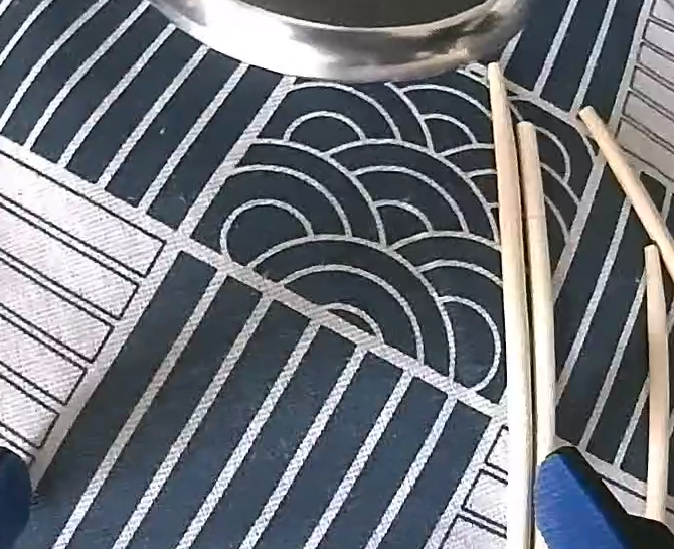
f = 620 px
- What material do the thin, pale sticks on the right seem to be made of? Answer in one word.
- Wood
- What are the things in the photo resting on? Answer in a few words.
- A dark blue and white patterned cloth
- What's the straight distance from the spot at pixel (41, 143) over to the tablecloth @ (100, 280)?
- about 36 mm
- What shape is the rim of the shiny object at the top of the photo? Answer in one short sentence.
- The rim is curved and looks round.
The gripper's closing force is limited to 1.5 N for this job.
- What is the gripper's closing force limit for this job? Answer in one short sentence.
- The closing force limit is 1.5 N.
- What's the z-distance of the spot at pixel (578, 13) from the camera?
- about 156 mm
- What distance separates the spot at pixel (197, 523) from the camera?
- about 105 mm
